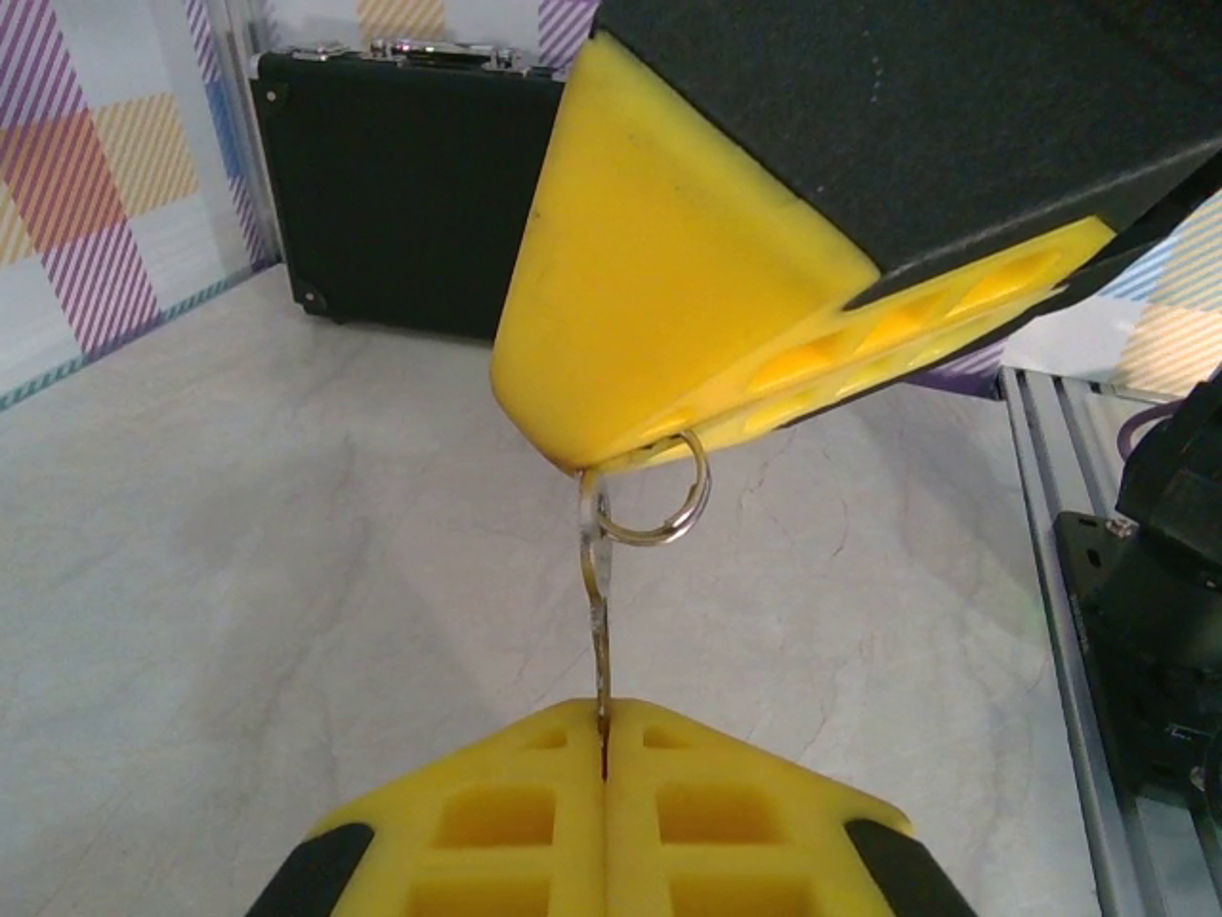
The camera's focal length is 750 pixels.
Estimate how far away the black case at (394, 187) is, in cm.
58.1
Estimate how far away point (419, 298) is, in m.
0.623
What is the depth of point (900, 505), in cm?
49.5
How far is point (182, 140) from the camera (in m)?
0.684
